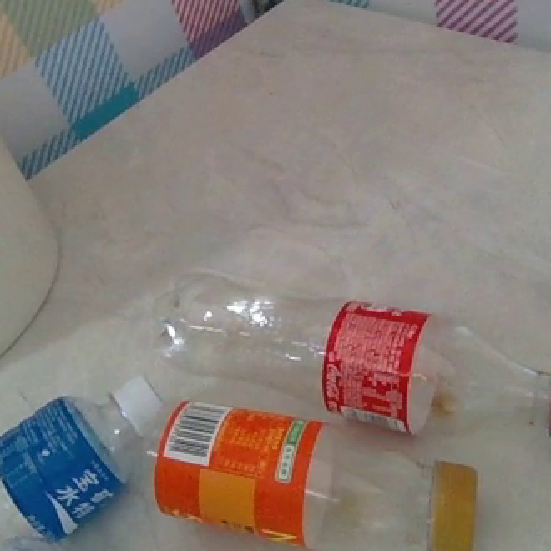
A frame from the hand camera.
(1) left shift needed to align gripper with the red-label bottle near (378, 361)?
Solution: no
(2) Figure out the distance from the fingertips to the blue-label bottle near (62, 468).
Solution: 0.282 metres
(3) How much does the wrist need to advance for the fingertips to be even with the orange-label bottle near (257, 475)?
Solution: 0.151 metres
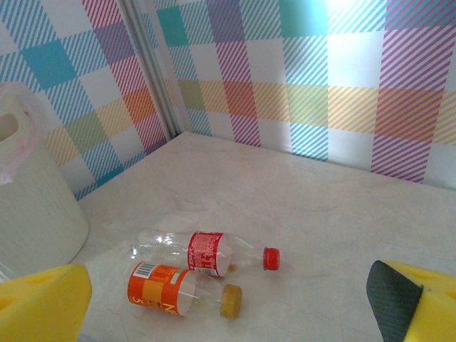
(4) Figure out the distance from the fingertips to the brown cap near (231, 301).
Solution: 0.280 metres
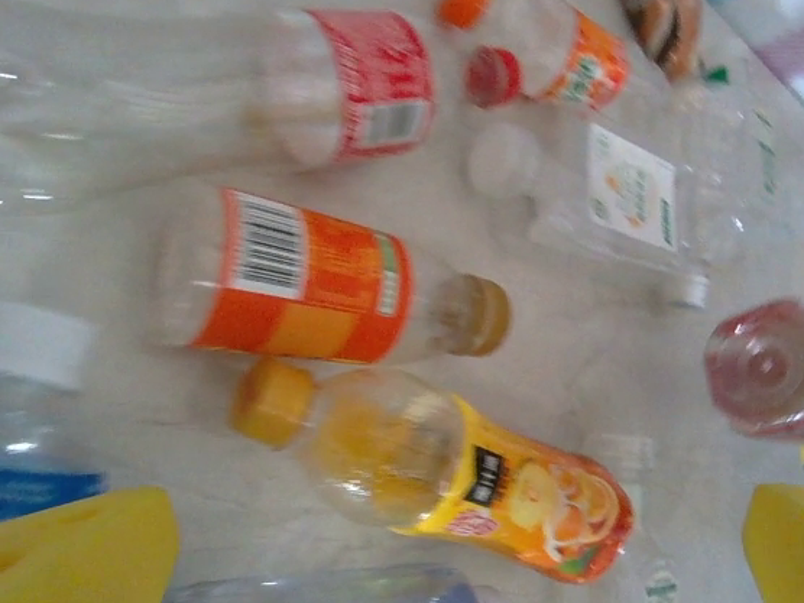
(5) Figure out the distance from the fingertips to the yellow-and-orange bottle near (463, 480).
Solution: 0.138 metres
